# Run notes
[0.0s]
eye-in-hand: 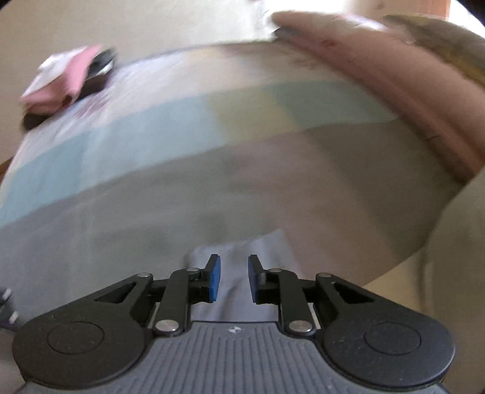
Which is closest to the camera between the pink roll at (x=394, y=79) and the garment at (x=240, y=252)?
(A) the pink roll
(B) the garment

B

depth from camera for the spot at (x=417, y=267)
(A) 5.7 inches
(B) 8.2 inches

B

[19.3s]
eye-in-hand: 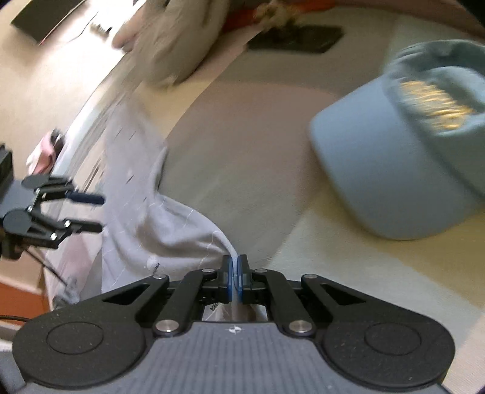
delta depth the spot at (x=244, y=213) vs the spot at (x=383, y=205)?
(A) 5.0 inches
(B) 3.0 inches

B

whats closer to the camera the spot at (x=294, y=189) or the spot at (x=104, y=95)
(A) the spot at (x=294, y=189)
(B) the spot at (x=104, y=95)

A

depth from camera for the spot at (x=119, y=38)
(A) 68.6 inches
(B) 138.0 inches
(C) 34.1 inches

C

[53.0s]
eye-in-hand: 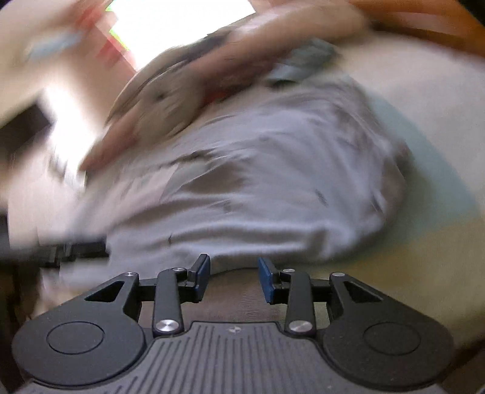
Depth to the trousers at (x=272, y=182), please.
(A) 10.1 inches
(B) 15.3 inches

A

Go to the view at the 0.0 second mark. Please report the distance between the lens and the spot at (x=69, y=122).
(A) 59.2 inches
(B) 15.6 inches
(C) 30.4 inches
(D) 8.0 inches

B

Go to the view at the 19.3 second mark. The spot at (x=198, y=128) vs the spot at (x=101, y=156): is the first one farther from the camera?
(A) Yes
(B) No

B

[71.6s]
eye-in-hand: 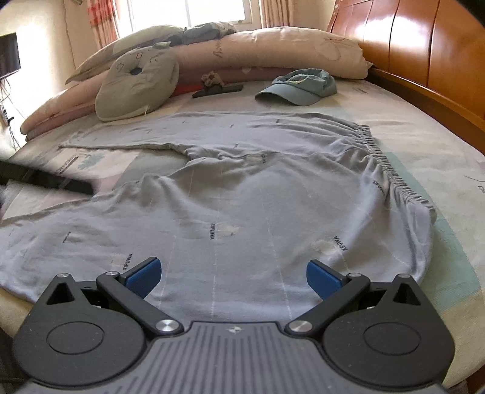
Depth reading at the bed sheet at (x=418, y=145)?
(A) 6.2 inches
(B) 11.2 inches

B

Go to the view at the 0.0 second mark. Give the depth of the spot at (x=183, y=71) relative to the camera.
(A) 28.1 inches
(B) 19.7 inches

B

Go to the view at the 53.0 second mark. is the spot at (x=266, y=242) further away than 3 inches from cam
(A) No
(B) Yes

B

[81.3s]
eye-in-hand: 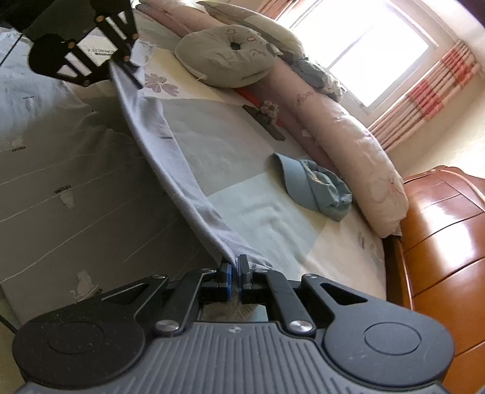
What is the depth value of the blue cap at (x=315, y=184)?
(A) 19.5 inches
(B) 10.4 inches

A

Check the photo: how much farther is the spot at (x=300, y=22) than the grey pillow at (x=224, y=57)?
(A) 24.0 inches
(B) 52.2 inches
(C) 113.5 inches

B

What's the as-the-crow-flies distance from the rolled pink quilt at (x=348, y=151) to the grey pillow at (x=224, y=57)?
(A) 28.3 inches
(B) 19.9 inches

B

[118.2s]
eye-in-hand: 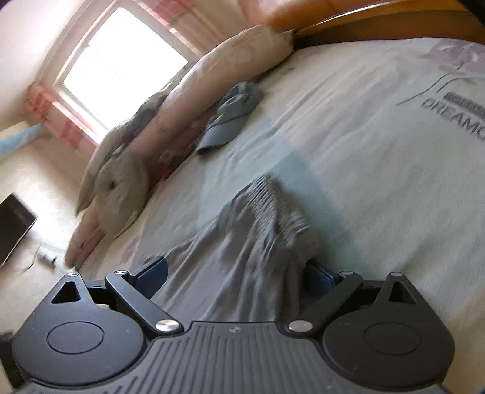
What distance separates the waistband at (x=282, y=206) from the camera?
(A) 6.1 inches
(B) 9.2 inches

A

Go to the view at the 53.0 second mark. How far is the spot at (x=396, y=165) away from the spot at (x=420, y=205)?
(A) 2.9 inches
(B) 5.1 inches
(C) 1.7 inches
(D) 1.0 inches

C

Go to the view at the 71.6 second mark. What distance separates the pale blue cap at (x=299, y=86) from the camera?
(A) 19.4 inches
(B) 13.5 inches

A

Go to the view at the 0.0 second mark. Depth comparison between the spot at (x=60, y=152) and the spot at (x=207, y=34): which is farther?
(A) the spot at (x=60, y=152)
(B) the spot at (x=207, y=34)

B

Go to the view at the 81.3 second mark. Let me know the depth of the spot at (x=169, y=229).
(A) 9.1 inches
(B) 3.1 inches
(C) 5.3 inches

A

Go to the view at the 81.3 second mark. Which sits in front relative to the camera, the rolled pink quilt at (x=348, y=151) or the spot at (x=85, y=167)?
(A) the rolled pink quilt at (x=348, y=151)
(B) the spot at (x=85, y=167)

B

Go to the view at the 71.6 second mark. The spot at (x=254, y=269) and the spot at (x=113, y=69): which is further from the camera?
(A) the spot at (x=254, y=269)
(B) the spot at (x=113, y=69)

B

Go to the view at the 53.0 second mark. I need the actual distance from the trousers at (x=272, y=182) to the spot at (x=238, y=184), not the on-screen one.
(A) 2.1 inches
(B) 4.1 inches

A

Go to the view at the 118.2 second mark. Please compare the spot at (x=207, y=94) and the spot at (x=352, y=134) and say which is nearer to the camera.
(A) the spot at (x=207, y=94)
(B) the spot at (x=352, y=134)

B

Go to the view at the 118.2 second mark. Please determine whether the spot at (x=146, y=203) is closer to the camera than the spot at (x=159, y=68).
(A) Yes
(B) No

A

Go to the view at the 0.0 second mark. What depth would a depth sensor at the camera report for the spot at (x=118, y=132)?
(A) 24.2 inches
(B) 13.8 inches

B

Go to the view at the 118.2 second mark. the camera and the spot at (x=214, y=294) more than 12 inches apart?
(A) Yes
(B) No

B

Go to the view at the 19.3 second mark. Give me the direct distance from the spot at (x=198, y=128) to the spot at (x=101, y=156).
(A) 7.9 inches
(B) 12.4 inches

B

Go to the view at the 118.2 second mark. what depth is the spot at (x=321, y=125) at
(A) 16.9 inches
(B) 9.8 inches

B

